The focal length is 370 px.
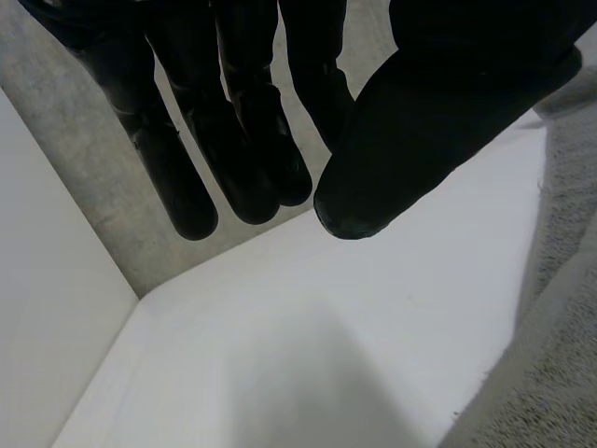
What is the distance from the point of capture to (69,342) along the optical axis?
15.83 inches

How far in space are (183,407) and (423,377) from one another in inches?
6.99

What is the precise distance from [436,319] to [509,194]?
0.178 metres

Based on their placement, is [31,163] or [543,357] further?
[31,163]

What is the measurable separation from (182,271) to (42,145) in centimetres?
28.5

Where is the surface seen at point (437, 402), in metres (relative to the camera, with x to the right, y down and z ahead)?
(0.064, 0.081, 0.169)

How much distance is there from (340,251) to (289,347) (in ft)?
0.481

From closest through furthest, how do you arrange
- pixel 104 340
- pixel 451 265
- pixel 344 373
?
pixel 344 373 → pixel 451 265 → pixel 104 340

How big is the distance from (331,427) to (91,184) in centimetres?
54.3

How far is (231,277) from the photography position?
483mm

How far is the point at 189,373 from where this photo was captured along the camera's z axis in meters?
0.305

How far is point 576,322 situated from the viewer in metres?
0.172

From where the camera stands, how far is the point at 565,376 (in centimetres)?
15.1

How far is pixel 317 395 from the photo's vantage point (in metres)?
0.212

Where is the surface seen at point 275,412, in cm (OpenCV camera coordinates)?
(-1.4, 11.0, 21.7)

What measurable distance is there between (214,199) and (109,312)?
229mm

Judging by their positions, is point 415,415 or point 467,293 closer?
point 415,415

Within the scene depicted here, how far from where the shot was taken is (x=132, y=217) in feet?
1.946

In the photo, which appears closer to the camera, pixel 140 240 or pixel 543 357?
pixel 543 357

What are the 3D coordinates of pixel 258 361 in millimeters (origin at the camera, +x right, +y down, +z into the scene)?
(-30, 100, 271)

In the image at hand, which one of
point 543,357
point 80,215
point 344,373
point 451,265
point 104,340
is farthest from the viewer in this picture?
point 80,215

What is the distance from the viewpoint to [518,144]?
0.447 meters

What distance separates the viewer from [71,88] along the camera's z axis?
53.8 cm
